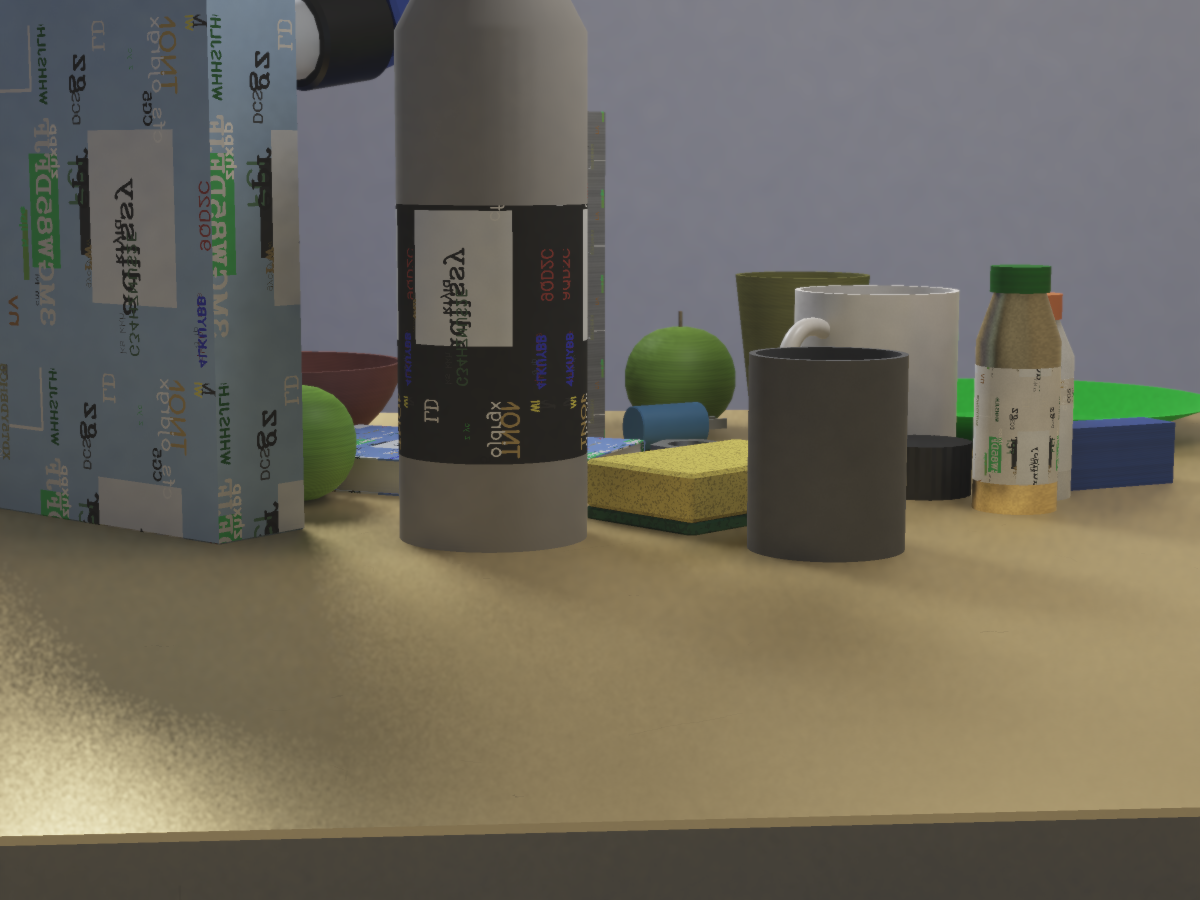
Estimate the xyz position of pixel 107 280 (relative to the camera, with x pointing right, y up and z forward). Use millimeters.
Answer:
(-232, 80, 989)

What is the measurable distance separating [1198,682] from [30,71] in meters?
0.619

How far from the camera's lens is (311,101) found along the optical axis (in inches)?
157.79

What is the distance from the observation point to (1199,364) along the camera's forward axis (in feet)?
11.476

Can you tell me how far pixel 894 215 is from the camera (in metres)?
3.645

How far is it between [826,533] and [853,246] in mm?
2807

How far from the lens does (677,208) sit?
3780mm

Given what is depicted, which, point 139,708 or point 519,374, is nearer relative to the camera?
point 139,708

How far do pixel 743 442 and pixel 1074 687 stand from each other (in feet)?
1.344

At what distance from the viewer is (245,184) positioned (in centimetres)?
95.5

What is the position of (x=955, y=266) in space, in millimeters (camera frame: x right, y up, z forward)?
(613, 316, 3619)

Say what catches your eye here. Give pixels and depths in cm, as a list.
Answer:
- block [1122, 453]: 113.4 cm
- sponge [672, 488]: 99.0 cm

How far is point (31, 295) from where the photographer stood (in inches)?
40.39

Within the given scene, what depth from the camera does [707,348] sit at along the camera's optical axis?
1.352 m

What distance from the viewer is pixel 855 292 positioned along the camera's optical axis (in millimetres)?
1217

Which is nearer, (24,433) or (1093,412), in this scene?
(24,433)

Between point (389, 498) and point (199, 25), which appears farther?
point (389, 498)

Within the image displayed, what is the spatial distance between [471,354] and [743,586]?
0.541ft
